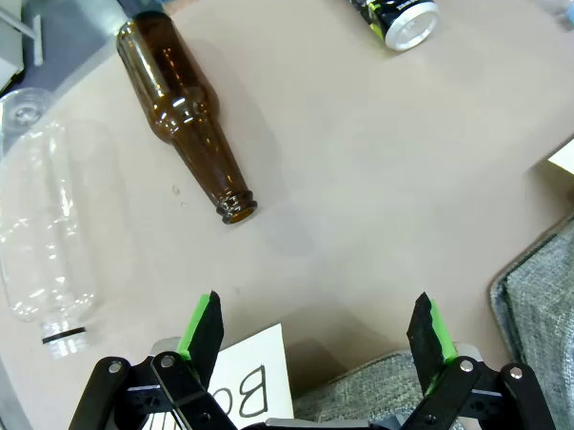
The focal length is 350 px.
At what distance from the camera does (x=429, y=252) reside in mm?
227

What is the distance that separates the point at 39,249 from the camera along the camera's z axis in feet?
0.77

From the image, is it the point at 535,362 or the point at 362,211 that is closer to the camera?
the point at 535,362

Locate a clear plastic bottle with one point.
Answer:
(43, 230)

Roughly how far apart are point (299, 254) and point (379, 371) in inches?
3.83

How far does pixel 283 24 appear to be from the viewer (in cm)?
26.5

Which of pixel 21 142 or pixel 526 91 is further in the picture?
pixel 21 142

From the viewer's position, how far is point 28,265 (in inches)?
8.66

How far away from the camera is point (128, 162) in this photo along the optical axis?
10.79 inches

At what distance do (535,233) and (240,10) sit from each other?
0.31m

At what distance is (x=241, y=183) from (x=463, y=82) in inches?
7.44

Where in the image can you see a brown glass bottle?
(185, 121)

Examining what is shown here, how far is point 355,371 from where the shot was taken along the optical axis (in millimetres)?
219

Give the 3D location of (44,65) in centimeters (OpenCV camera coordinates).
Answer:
(-148.6, -92.3, 159.7)

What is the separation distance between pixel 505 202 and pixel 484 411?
0.18 m

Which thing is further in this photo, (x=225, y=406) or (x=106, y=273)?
(x=106, y=273)

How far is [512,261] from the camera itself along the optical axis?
0.706ft

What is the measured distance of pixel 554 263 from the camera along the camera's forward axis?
0.539 ft

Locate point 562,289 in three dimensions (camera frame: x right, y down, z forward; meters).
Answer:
(0.149, 0.040, 0.142)
